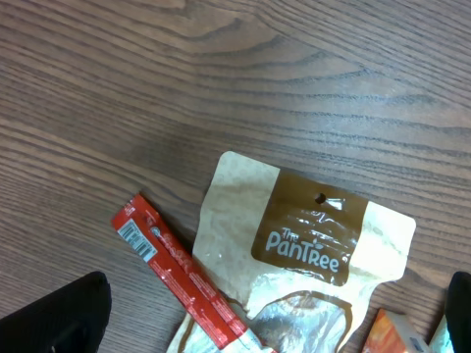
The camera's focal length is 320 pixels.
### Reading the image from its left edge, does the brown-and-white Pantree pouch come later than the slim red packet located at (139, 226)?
yes

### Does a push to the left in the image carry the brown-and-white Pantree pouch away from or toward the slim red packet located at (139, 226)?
toward

